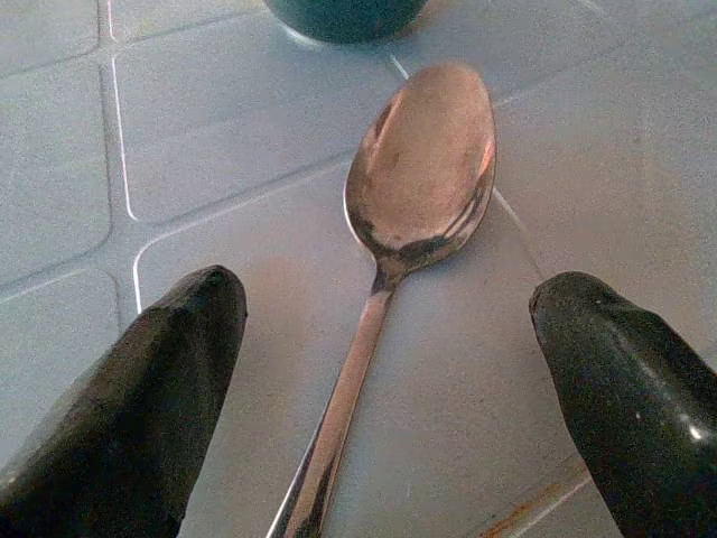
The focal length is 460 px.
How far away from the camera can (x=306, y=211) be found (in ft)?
0.43

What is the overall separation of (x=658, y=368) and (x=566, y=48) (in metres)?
0.16

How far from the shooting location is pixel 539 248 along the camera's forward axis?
12.5cm

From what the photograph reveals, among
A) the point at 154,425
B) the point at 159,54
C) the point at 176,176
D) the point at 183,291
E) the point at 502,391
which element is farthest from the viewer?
the point at 159,54

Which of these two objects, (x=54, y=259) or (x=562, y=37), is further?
(x=562, y=37)

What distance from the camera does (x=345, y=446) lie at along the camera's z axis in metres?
0.10

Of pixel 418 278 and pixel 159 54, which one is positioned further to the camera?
pixel 159 54

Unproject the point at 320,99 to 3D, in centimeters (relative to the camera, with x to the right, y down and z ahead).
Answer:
(-1.3, -5.9, 16.2)

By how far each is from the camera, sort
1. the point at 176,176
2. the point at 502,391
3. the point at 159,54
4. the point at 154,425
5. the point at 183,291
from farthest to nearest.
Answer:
the point at 159,54, the point at 176,176, the point at 502,391, the point at 183,291, the point at 154,425

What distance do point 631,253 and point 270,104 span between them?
0.414 feet

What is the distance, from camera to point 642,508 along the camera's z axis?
0.07 meters

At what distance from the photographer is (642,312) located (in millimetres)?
73

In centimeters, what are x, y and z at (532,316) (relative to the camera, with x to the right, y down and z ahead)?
(3.9, 1.2, 10.0)

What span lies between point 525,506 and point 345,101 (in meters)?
0.13

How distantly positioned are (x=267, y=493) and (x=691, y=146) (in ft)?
0.55

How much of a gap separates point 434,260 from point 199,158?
82 millimetres

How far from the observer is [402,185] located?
13.2cm

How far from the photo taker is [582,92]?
16.5 cm

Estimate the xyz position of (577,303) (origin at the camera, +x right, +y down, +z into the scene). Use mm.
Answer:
(41, 7, 83)

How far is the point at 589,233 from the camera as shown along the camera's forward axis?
0.13m

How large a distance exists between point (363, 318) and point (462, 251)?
0.03 meters

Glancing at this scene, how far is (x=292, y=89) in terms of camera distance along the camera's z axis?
167 millimetres
